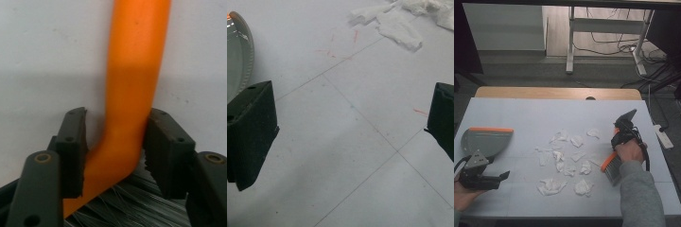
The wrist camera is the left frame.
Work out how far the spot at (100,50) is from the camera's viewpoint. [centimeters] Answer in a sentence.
Along the camera's viewing axis, the spot at (100,50) is 10.1 centimeters out.
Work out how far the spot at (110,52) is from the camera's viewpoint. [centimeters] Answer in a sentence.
Along the camera's viewing axis, the spot at (110,52) is 8.8 centimeters out.
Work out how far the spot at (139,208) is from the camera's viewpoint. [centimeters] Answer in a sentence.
Along the camera's viewing axis, the spot at (139,208) is 11.4 centimeters out.
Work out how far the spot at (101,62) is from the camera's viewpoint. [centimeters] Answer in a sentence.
Along the camera's viewing axis, the spot at (101,62) is 10.2 centimeters out.
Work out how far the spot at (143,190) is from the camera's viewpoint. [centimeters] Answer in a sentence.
Along the camera's viewing axis, the spot at (143,190) is 10.1 centimeters out.
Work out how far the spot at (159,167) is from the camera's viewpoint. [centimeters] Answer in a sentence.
Along the camera's viewing axis, the spot at (159,167) is 7.7 centimeters out.
